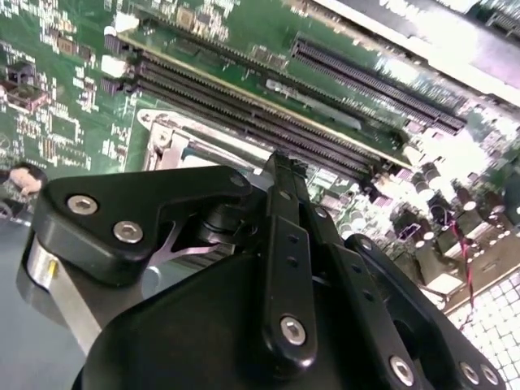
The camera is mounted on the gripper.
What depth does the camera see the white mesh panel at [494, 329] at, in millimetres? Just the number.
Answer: 167
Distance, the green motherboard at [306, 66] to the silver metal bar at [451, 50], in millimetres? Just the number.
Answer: 81
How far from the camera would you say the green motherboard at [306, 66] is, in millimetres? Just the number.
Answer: 151
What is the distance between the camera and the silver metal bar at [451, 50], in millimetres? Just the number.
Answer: 79
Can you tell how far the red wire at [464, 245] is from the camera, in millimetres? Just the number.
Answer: 188
